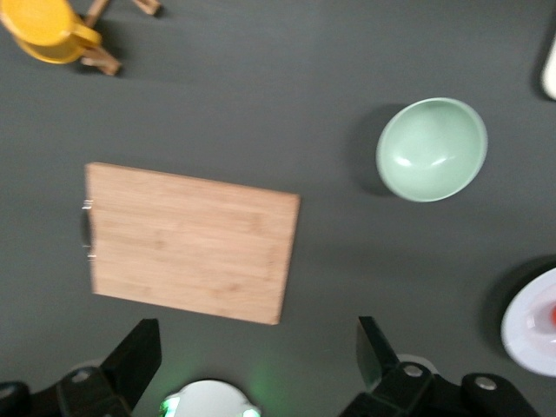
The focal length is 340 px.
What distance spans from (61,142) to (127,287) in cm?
26.1

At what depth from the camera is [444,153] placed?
471 mm

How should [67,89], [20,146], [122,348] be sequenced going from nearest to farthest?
[122,348] → [67,89] → [20,146]

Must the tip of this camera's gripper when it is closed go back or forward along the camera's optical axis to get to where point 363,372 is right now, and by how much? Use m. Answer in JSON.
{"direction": "back", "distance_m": 0.025}

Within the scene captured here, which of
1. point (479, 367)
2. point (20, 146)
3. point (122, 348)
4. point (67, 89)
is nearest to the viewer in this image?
point (122, 348)

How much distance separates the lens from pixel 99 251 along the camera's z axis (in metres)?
0.571

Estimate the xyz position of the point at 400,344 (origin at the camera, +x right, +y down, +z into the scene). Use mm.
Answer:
(214, 236, 599)

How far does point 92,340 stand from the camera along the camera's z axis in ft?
2.123

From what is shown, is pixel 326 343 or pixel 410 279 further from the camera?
pixel 326 343

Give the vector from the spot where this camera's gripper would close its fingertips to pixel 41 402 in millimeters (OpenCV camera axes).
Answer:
(-62, -5, -64)

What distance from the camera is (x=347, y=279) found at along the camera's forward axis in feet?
1.848

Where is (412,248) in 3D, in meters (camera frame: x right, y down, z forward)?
(0.211, 0.059, 0.538)

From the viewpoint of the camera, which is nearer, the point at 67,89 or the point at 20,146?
the point at 67,89

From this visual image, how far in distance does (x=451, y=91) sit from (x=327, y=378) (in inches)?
20.95

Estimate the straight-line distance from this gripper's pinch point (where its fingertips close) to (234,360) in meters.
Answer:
0.527

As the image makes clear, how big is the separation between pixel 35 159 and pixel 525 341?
0.847m

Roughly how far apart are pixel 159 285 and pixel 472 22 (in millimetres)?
608

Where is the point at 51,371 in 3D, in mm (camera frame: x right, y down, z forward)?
(-468, 326, 683)

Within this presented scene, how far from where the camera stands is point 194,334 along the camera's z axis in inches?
24.57

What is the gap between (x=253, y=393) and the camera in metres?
0.662

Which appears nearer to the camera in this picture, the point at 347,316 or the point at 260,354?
the point at 347,316

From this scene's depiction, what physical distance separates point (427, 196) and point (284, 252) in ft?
0.751

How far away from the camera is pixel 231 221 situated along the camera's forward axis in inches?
20.88

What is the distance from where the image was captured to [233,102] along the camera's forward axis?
1.586 feet

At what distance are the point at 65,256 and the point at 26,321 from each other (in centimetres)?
18.2

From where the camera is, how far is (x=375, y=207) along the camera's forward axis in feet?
1.705

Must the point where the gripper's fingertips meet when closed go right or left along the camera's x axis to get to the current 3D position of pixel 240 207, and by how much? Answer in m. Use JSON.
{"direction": "left", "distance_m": 0.052}
